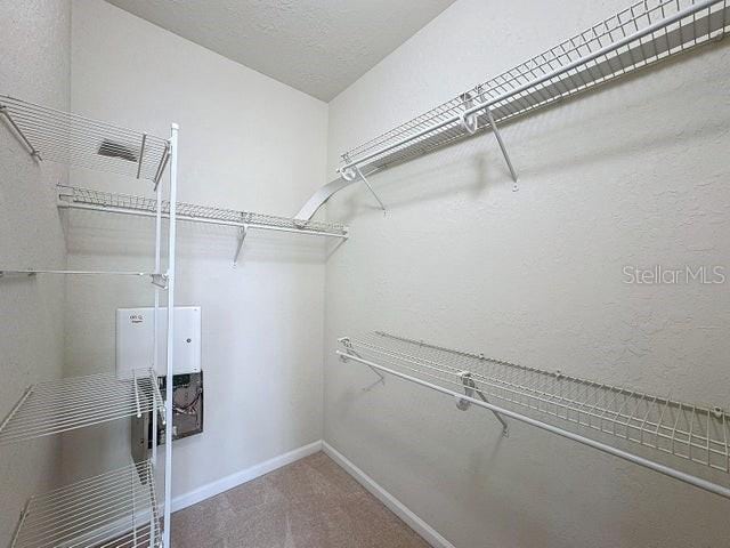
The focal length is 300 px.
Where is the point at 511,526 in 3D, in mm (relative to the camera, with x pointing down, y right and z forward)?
(1056, 613, 1250)

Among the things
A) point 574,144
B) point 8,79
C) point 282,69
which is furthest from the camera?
point 282,69

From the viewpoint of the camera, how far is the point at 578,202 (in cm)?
108

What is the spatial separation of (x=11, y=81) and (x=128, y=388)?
1094 mm

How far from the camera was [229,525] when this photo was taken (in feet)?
5.42

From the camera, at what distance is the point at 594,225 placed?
1042 millimetres

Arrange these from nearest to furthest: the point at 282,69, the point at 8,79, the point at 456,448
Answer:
the point at 8,79
the point at 456,448
the point at 282,69

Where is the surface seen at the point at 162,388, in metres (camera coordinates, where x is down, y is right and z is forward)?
(0.58, -1.03, 1.52)

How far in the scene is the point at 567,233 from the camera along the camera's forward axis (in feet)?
3.63

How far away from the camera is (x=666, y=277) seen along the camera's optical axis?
0.91m

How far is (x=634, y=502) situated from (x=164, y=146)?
6.64ft

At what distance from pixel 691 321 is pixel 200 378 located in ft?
7.03

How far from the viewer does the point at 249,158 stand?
199cm

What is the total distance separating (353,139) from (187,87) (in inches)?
40.7

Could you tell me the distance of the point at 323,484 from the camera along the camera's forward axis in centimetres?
197

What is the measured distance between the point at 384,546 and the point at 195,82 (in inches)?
110

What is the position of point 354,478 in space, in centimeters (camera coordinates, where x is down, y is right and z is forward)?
(139, -7, 204)

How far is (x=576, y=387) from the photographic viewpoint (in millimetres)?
1085

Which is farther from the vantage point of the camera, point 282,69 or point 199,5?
point 282,69

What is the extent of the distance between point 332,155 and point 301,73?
56 centimetres

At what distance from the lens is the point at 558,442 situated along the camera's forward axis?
1.12 meters

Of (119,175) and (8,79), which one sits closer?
(8,79)
